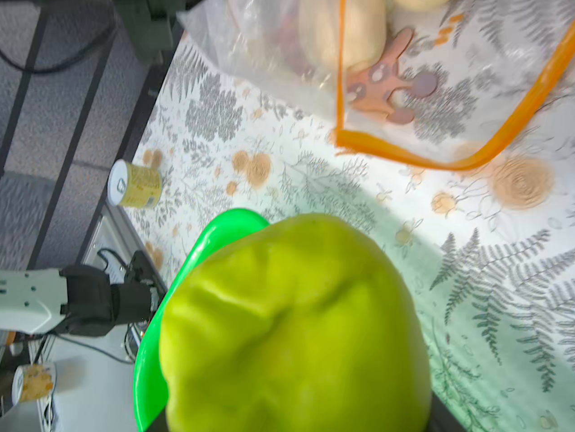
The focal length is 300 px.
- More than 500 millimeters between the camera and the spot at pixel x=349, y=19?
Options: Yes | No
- No
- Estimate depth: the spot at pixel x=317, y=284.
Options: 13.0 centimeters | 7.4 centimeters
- 7.4 centimeters
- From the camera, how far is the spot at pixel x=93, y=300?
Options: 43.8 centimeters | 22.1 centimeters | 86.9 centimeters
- 43.8 centimeters
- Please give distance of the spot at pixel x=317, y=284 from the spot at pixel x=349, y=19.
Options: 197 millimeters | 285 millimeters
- 285 millimeters
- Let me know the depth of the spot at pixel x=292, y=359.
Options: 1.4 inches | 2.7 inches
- 2.7 inches
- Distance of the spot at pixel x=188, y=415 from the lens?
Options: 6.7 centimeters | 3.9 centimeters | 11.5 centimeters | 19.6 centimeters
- 6.7 centimeters
